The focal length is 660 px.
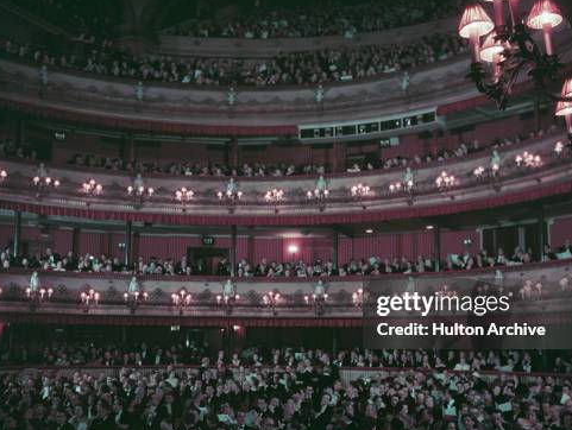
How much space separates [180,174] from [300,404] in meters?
16.7

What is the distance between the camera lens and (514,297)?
2239 cm

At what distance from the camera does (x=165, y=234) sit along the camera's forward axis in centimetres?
3310

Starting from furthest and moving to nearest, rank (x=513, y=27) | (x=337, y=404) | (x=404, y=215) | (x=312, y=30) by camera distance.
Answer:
(x=312, y=30), (x=404, y=215), (x=337, y=404), (x=513, y=27)

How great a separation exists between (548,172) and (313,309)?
426 inches

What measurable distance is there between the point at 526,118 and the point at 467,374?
12.4m

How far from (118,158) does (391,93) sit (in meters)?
13.0

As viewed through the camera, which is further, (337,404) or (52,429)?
(337,404)

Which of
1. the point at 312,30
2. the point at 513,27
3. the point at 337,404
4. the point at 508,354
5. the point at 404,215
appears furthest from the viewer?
the point at 312,30

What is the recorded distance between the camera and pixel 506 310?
23.3m

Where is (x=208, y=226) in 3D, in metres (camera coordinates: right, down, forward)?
(-3.54, 0.52, 30.39)

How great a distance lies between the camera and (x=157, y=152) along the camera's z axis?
3322 centimetres

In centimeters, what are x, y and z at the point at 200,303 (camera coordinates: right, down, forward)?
(-361, 374, 2796)

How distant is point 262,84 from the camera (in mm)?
31050

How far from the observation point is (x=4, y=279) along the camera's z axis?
2514cm

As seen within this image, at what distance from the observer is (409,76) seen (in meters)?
28.6

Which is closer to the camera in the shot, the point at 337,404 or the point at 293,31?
the point at 337,404

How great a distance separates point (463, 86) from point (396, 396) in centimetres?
1538

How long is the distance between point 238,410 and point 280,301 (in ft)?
43.3

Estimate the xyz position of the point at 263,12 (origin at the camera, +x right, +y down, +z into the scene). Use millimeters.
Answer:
(-1218, -10970, 36001)

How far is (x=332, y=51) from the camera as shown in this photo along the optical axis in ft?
108

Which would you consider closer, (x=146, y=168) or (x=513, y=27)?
(x=513, y=27)

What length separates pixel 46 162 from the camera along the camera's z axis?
27.4 metres
